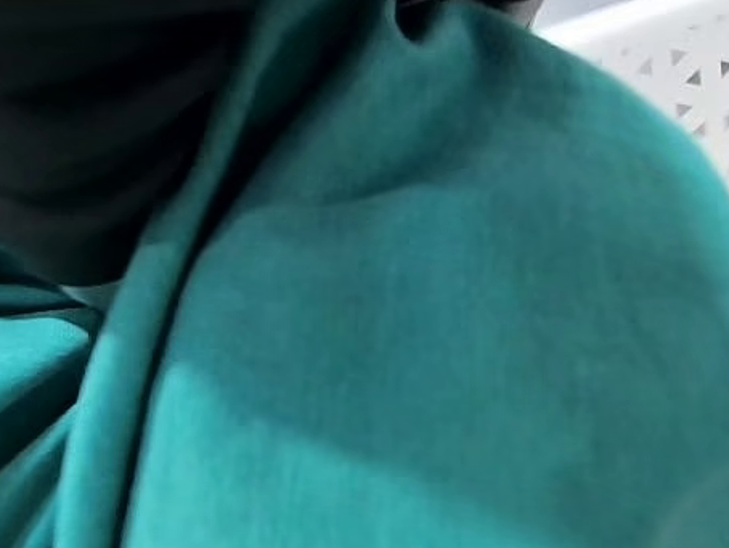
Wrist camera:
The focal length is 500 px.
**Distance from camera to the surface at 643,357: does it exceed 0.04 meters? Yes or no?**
yes

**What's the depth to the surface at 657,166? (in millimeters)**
~70 millimeters

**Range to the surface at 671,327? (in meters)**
~0.067 meters

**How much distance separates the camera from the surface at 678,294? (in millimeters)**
~68 millimeters

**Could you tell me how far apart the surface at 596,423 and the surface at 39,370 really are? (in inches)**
~2.9 inches

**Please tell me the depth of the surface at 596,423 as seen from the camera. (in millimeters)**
~65 millimeters

